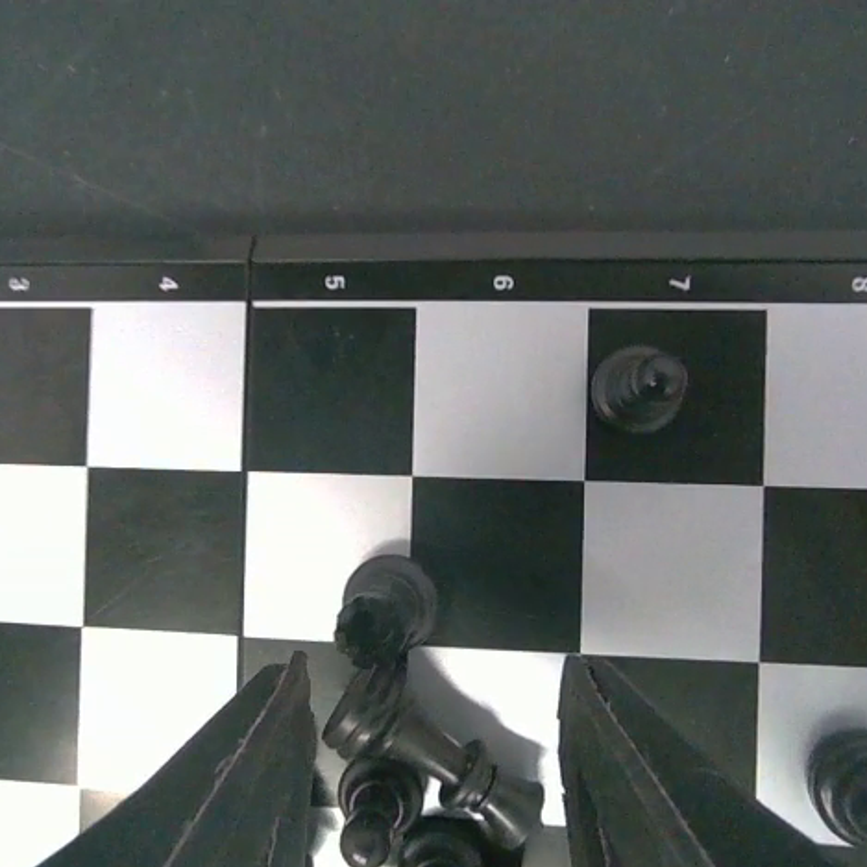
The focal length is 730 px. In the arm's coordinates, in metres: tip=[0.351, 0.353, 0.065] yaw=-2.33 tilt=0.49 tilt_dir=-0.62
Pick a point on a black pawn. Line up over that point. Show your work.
Black pawn: at (381, 793)
Where the gripper would land: (449, 632)
Offset right in the picture ≈ -0.011 m
Offset up in the picture ≈ -0.026 m
Picture right, in the arm's axes = (cos(yaw), sin(yaw)) = (cos(-2.33), sin(-2.33)) = (-0.688, -0.725)
Picture up, in the arm's axes = (-sin(yaw), cos(yaw)) = (0.725, -0.688)
Move = offset right × picture right + offset up × picture up = -0.011 × (-0.688, -0.725) + (-0.026) × (0.725, -0.688) = (-0.011, 0.026) m
Target = tip + move = (0.351, 0.353) + (-0.011, 0.026) = (0.340, 0.379) m
Distance to move = √((-0.011)² + 0.026²) = 0.028 m
Lined up already (within 0.02 m)? 0.028 ≥ 0.02, so no
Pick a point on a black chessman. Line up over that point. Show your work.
Black chessman: at (378, 720)
Where the gripper would land: (449, 632)
Offset right in the picture ≈ -0.011 m
Offset up in the picture ≈ -0.012 m
Picture right, in the arm's axes = (cos(yaw), sin(yaw)) = (cos(-2.33), sin(-2.33)) = (-0.688, -0.725)
Picture up, in the arm's axes = (-sin(yaw), cos(yaw)) = (0.725, -0.688)
Move = offset right × picture right + offset up × picture up = -0.011 × (-0.688, -0.725) + (-0.012) × (0.725, -0.688) = (-0.001, 0.016) m
Target = tip + move = (0.351, 0.353) + (-0.001, 0.016) = (0.350, 0.369) m
Distance to move = √((-0.001)² + 0.016²) = 0.016 m
Lined up already (within 0.02 m)? 0.016 < 0.02, so yes
